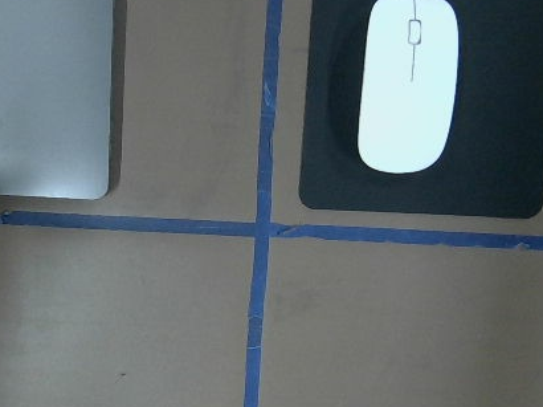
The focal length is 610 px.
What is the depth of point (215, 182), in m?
0.420
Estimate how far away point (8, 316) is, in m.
0.439
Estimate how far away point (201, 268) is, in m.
0.429
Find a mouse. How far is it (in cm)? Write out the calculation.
Location: (413, 29)
Edges: (364, 78), (456, 87)
Span in pixels = √((456 - 364)² + (87 - 78)²) = 92 px
Physical span ≈ 5.8 cm
Distance = focal length × physical span / span in pixels = 610 × 5.8 / 92 = 38.5 cm
